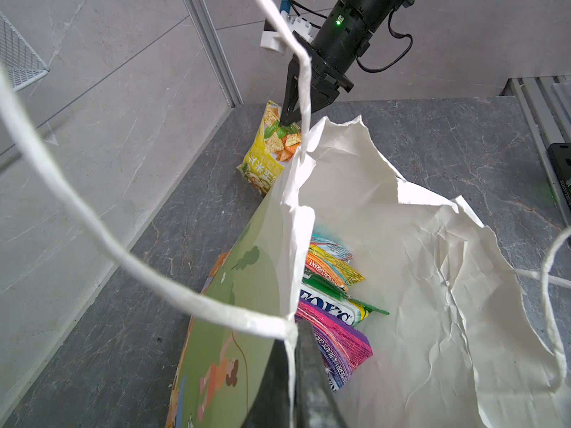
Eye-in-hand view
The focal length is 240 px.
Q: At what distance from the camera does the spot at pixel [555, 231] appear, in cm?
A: Depth: 31.6cm.
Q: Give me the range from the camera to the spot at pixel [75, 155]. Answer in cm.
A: That's 42.7cm.
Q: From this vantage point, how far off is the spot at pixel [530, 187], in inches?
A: Roughly 14.1in.
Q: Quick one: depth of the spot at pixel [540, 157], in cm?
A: That's 38.2cm.
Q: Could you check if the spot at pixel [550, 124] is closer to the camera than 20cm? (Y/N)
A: N
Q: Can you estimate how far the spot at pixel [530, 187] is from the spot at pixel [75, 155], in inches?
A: 29.7in or so.
